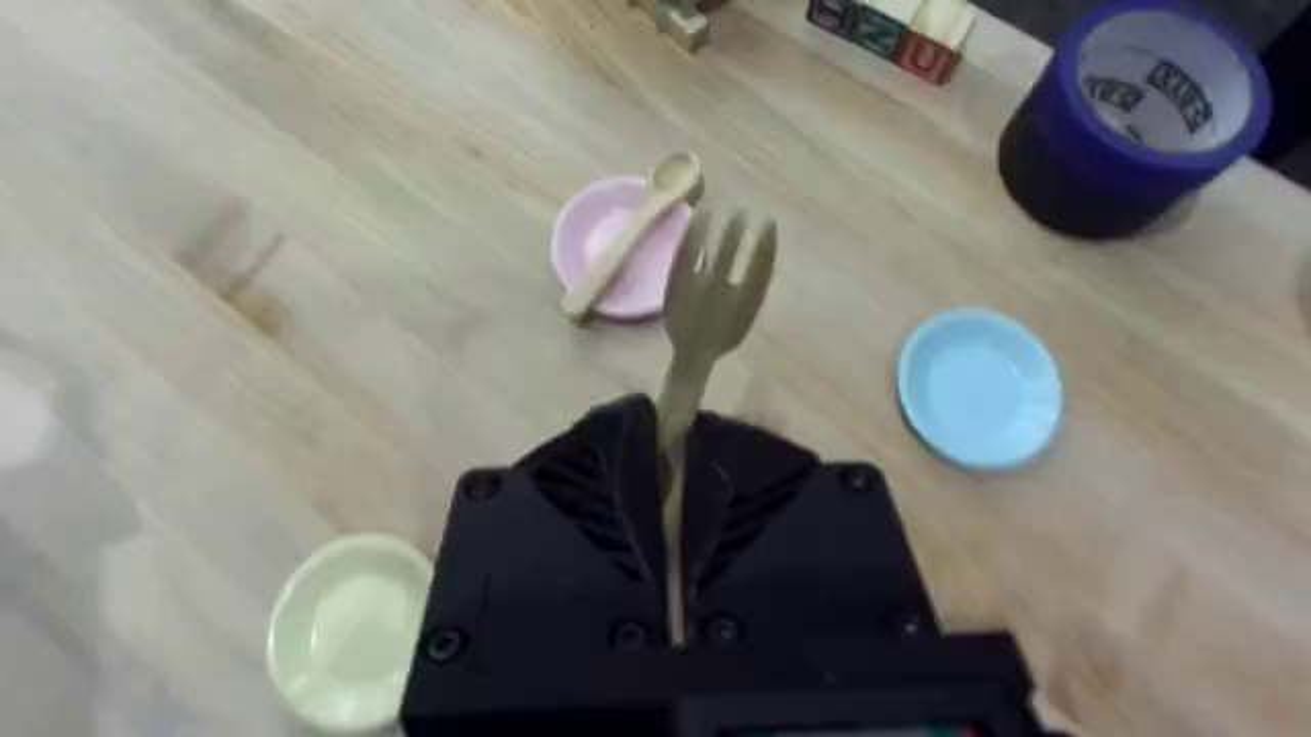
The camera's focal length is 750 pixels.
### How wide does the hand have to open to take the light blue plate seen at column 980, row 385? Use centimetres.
8.1 cm.

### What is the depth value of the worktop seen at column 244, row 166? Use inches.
16.2 in.

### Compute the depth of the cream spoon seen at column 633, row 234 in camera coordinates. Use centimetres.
38.8 cm.

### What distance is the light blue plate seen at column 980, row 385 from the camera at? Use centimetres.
37.3 cm.

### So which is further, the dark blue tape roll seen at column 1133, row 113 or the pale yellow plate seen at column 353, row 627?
The dark blue tape roll.

